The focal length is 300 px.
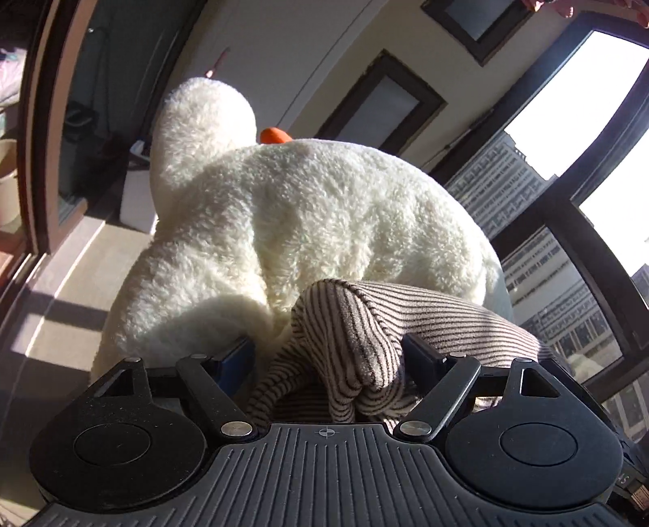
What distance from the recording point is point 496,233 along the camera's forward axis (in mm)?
1138

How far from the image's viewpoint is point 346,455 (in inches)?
2.14

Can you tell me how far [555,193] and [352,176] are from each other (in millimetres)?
1137

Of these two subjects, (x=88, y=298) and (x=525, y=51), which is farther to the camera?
(x=525, y=51)

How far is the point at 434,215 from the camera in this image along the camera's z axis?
24.5 centimetres

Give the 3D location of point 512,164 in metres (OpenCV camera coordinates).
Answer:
(0.938, -0.527, 1.258)

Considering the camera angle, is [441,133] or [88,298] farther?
[441,133]

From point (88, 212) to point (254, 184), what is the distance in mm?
1394

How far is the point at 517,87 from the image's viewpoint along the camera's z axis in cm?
122.5

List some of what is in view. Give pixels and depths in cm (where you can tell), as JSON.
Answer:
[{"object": "orange beak", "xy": [275, 136], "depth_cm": 39.8}, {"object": "window", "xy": [587, 133]}]

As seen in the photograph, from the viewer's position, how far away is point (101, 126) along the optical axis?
106.4cm

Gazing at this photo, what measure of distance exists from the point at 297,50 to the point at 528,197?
4.203ft

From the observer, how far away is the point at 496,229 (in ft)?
4.056

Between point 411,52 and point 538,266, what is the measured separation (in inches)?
46.56

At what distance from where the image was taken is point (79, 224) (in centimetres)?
101.3

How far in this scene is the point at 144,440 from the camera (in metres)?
0.050

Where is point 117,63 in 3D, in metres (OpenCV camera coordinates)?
(-0.962, -0.944, 0.894)

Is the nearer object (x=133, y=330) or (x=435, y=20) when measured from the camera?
(x=133, y=330)
